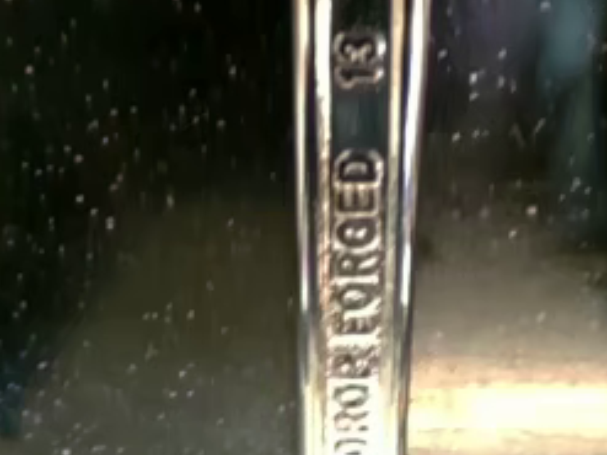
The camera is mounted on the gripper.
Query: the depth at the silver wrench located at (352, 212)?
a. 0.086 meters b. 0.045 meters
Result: a
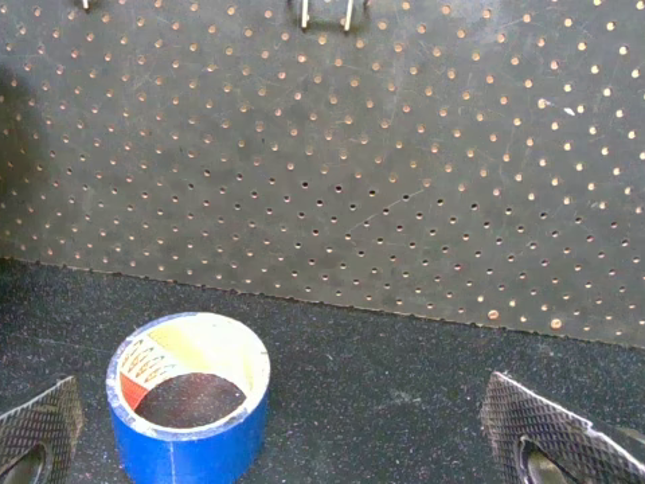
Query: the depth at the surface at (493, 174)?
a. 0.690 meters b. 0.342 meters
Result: b
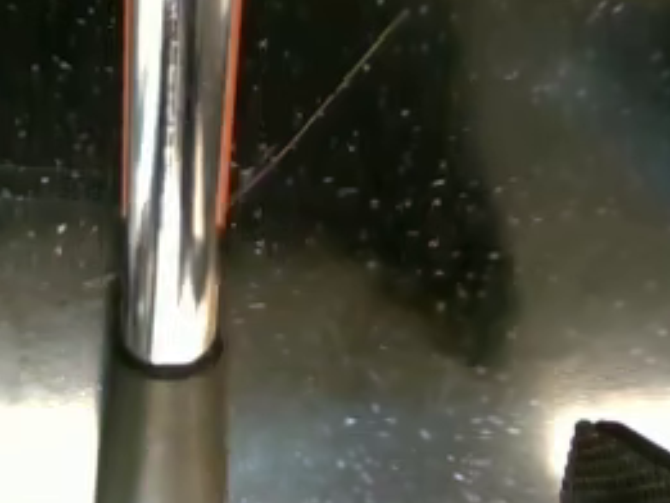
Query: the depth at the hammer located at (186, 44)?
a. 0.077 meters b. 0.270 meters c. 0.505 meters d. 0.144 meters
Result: a
